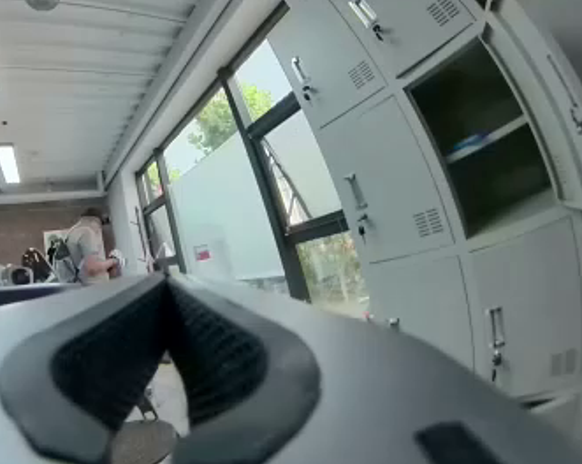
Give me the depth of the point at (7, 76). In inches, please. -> 42.8
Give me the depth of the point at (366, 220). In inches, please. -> 35.6
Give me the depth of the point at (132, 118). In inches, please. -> 105.2
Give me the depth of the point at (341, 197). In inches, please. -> 36.9
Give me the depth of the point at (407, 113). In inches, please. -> 28.7
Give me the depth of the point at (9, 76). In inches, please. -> 43.2
